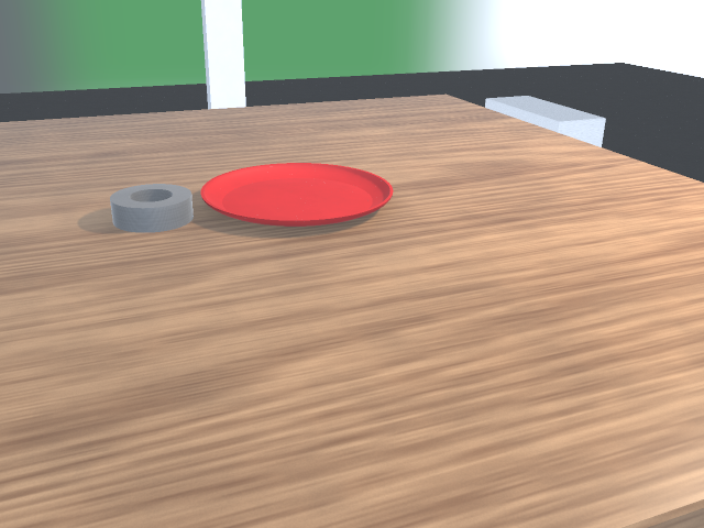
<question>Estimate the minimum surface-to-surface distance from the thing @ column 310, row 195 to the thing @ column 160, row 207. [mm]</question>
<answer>approx. 8 millimeters</answer>
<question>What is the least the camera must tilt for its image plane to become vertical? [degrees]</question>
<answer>approx. 23 degrees</answer>
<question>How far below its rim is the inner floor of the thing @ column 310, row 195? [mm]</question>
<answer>approx. 10 millimeters</answer>
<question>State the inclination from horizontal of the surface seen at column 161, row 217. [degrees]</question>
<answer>approx. 90 degrees</answer>
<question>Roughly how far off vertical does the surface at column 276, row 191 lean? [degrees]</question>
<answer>approx. 90 degrees</answer>
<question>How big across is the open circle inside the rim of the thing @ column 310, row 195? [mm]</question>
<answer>approx. 151 millimeters</answer>
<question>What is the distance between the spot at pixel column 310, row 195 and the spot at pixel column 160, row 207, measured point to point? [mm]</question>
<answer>approx. 134 millimeters</answer>
